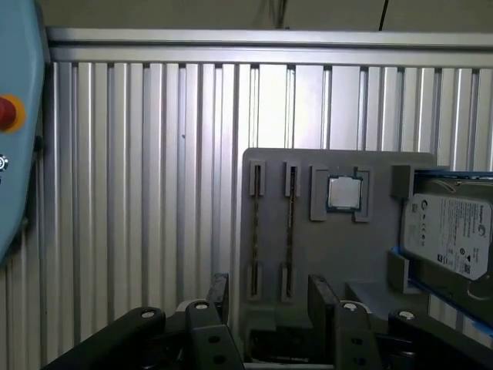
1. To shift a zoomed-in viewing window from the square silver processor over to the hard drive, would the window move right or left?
Right
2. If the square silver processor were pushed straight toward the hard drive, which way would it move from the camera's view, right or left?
Right
